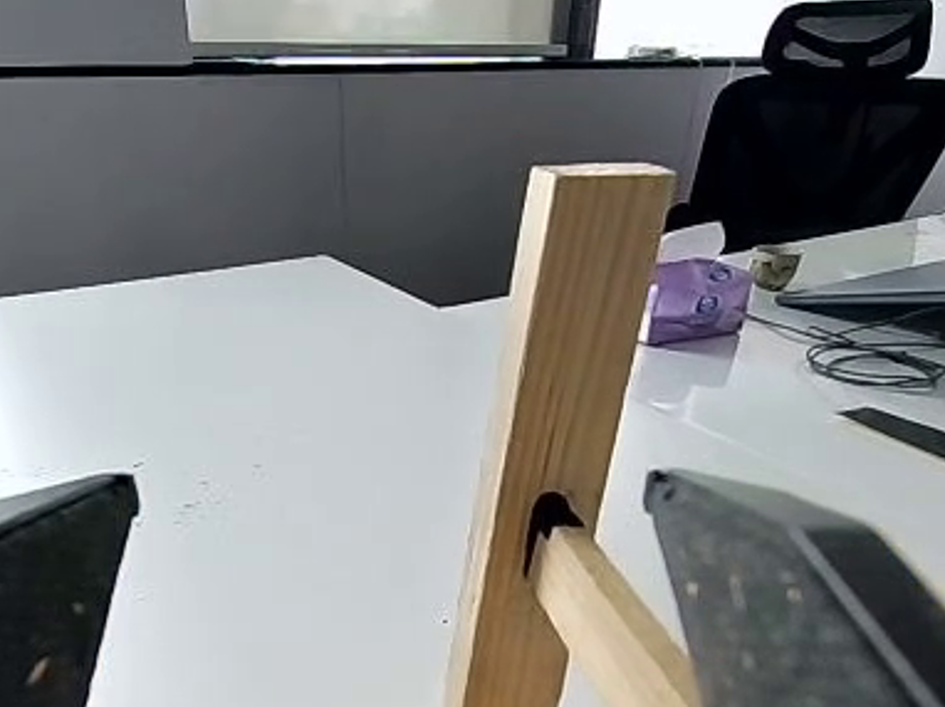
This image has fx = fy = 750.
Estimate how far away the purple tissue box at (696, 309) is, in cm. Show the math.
Actual size ≈ 8.1 cm
Opposite edges: (691, 339), (705, 258)
Apparent size = √((705 − 691)² + (339 − 258)²) = 82 px
Distance from the camera = focal length × actual size / apparent size = 750 × 8.1 / 82 = 74.1 cm
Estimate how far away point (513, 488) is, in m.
0.186
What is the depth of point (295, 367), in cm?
66.7
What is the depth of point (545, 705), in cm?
22.4
